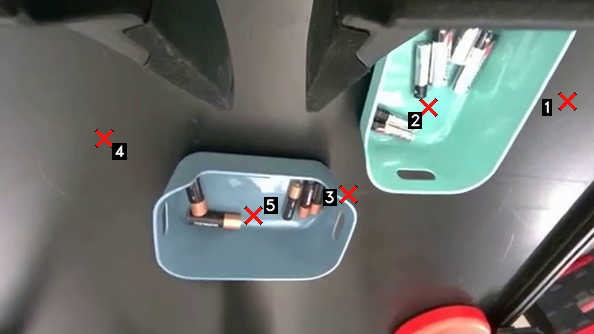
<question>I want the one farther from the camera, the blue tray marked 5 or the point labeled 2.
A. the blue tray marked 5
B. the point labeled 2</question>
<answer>A</answer>
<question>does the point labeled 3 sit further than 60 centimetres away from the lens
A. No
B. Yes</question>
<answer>A</answer>
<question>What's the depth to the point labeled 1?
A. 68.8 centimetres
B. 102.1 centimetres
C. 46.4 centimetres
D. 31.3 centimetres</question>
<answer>D</answer>
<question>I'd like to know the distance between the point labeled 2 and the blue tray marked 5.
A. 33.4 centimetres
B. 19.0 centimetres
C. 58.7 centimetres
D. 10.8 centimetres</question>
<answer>B</answer>
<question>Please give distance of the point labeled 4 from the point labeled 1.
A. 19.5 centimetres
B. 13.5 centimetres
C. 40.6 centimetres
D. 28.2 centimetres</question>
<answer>C</answer>
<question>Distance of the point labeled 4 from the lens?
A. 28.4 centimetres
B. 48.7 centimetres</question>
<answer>A</answer>
